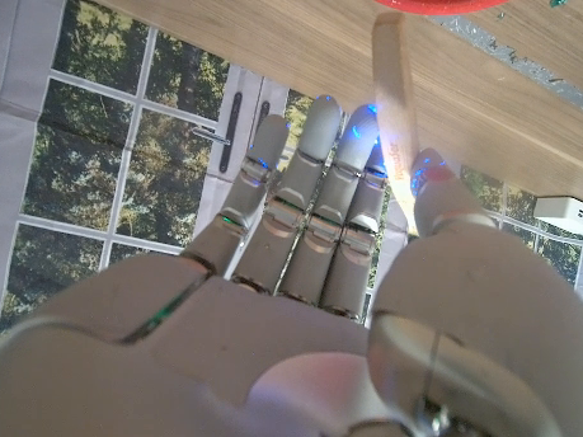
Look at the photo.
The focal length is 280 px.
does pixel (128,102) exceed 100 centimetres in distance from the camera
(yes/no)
no

